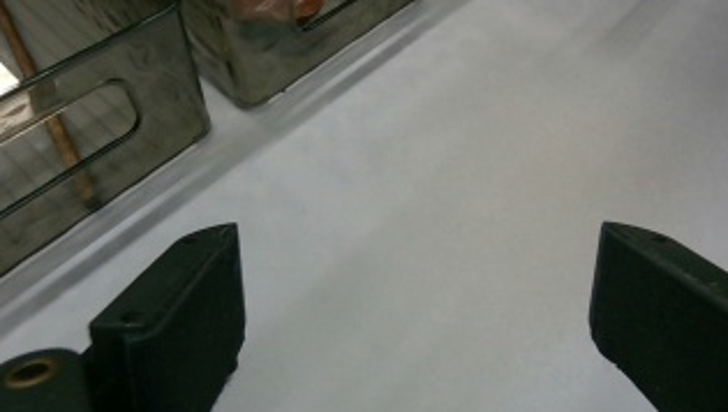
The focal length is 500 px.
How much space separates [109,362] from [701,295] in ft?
0.272

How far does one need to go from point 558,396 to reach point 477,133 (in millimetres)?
136

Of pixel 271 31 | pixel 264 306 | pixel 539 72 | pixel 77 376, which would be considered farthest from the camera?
pixel 539 72

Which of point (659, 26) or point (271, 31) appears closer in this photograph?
point (271, 31)

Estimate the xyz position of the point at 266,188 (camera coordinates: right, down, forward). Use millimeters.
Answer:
(-46, -8, 240)

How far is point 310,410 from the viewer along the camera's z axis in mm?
189

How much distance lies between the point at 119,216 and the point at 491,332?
0.565 ft

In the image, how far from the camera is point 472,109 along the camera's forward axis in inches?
10.84

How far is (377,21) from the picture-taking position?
300mm

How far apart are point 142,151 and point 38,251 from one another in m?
0.060

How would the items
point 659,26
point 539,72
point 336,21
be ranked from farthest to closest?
1. point 659,26
2. point 539,72
3. point 336,21

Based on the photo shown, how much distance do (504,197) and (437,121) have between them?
0.056 metres

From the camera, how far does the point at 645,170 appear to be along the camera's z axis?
0.858 ft

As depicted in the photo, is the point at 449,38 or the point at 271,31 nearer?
the point at 271,31

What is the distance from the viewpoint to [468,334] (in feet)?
0.686

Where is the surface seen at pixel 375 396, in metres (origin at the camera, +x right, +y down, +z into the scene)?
(0.005, 0.074, 0.193)

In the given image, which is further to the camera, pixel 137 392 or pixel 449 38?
pixel 449 38

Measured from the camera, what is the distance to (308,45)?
262mm

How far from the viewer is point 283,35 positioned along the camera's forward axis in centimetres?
24.2

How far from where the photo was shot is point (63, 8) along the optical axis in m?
0.292

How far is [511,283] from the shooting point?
0.223 metres

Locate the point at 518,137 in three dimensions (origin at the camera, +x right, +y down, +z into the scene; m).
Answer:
(0.083, -0.036, 0.267)

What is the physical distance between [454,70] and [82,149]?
20.0cm
